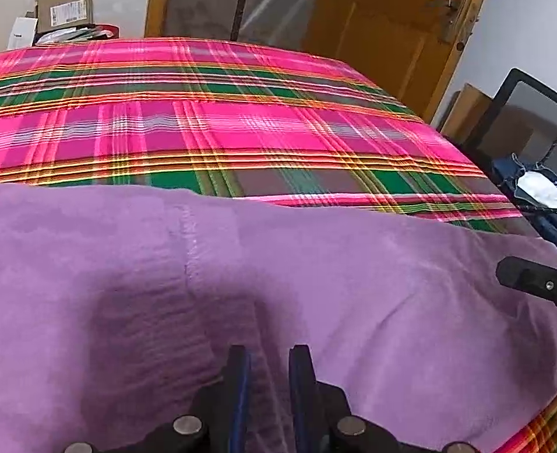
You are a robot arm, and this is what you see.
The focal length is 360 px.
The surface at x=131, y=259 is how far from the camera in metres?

0.157

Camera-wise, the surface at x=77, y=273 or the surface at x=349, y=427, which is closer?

surface at x=349, y=427

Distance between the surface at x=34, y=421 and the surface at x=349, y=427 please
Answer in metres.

0.121

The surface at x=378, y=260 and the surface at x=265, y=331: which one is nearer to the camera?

surface at x=265, y=331

